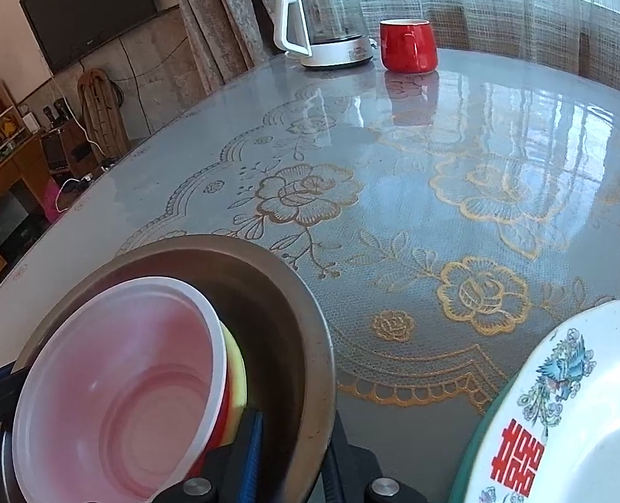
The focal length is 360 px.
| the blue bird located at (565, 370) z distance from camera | 4 inches |
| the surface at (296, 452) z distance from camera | 4 inches |
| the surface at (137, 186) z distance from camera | 15 inches |
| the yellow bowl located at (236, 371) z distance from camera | 4 inches |
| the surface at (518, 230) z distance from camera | 9 inches |
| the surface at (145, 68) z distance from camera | 54 inches |
